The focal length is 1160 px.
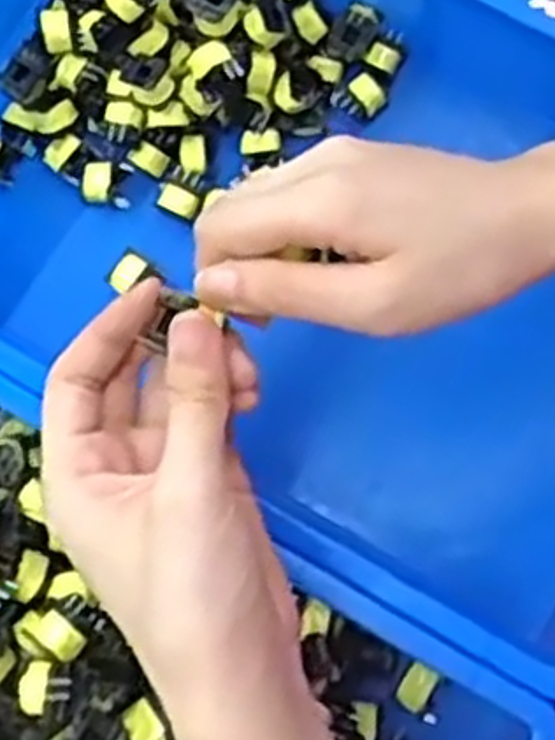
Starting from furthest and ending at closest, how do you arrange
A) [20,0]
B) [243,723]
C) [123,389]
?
1. [20,0]
2. [123,389]
3. [243,723]

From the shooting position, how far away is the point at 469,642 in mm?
426

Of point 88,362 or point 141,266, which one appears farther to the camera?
point 141,266

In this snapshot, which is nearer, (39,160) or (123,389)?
(123,389)

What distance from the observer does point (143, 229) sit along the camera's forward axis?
0.537m

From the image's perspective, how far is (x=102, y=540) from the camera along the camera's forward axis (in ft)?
1.183

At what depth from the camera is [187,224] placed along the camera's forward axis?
533mm

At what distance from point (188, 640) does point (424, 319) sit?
11.8cm

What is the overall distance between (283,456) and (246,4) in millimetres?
198

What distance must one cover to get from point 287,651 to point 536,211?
15.9cm

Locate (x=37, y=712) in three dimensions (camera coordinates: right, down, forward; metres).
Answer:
(-0.082, 0.116, 0.431)

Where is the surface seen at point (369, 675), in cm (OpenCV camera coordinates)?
(3.9, 12.4, 50.0)

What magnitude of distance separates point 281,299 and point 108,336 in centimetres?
5.8

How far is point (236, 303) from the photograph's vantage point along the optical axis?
1.212ft

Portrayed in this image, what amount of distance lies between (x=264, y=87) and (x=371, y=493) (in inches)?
7.28

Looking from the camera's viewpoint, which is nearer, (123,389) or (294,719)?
(294,719)

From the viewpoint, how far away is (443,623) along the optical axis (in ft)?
1.403

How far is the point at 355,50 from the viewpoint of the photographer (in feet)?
1.669

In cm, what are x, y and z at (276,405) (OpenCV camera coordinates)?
(0.0, 1.5, 52.6)

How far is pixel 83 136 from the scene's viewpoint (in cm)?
53.3

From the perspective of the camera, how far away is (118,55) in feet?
1.670

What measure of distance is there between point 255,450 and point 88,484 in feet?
0.524

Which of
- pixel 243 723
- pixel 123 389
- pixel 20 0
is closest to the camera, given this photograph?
pixel 243 723
